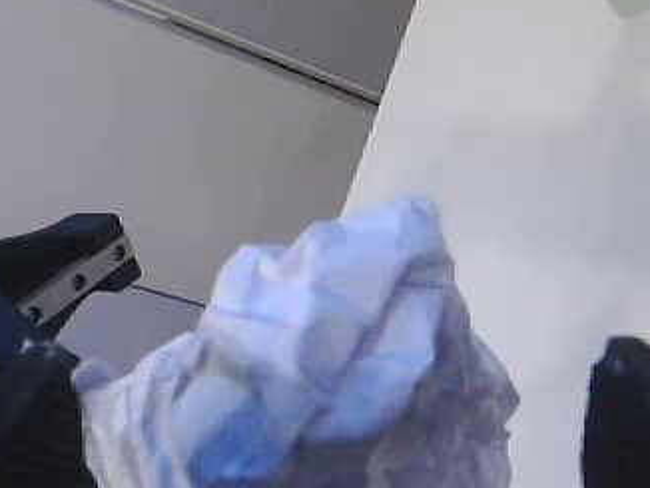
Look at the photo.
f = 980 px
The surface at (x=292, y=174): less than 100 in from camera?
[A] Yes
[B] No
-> [A]
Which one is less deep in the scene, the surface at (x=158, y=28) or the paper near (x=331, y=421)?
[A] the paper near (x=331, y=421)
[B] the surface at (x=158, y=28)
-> [A]
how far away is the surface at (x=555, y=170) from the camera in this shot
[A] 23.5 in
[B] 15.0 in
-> [A]
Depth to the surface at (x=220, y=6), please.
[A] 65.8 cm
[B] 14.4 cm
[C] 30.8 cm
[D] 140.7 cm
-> [D]
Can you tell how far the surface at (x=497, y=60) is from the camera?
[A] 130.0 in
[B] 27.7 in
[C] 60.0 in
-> [B]
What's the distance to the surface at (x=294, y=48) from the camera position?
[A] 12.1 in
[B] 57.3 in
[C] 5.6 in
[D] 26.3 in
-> [B]
